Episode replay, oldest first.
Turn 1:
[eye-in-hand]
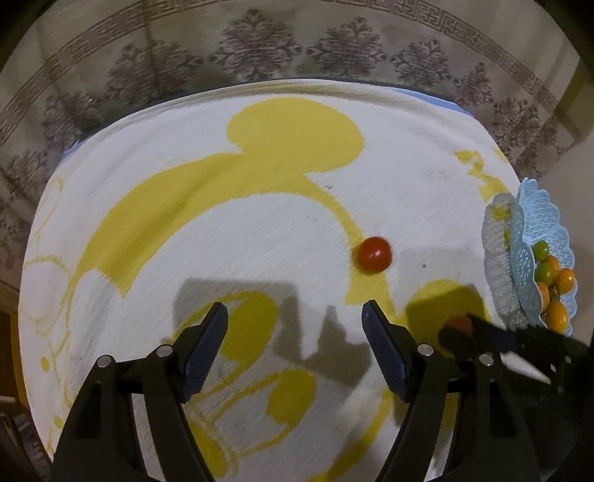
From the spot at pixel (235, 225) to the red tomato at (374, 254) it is 11.1 centimeters.
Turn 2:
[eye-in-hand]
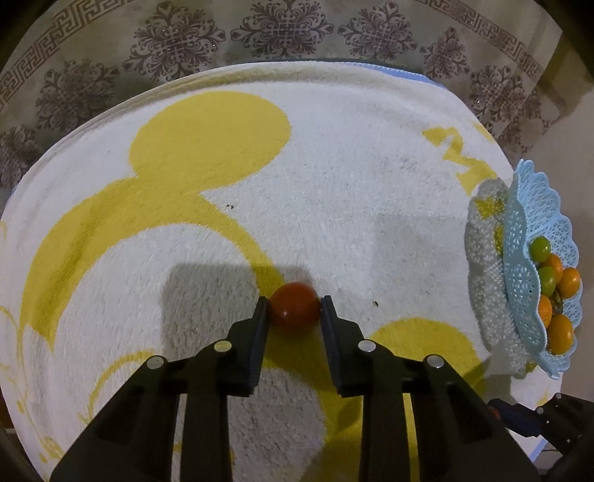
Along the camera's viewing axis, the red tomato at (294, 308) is 10.9 centimeters out.
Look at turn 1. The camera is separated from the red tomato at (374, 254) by 16.1 centimeters.
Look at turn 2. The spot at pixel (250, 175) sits 15.6 centimeters from the camera.
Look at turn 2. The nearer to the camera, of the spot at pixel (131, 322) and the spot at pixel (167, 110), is the spot at pixel (131, 322).
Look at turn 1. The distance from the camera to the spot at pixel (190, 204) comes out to 18.5 centimeters.
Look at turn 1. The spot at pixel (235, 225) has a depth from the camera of 18.2 centimeters.
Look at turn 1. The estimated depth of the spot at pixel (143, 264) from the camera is 16.2 centimeters.
